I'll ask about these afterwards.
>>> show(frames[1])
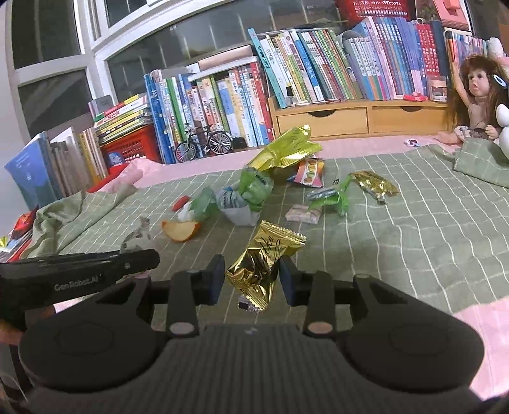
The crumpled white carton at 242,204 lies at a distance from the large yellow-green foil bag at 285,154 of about 0.101m.
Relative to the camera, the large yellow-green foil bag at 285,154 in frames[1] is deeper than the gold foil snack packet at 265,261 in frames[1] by 0.196m.
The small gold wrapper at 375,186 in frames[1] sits 0.292m from the camera.
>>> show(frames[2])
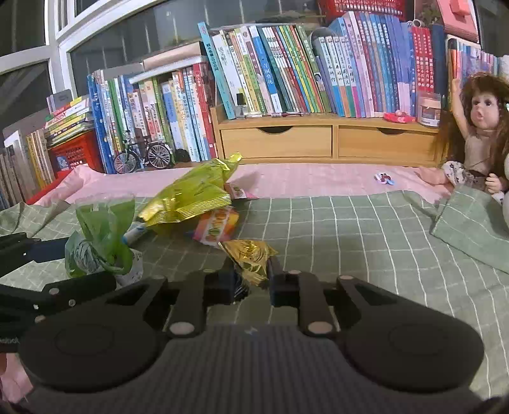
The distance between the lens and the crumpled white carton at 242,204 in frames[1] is 0.293m.
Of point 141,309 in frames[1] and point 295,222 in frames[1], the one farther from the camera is point 295,222 in frames[1].
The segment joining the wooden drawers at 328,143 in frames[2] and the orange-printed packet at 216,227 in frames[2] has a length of 0.316m.
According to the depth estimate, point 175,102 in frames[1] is 0.634m from the camera.
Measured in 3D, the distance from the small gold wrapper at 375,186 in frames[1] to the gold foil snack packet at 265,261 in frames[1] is 0.229m.
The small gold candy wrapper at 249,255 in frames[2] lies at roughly 0.137m from the camera.
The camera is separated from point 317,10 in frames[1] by 0.618m.
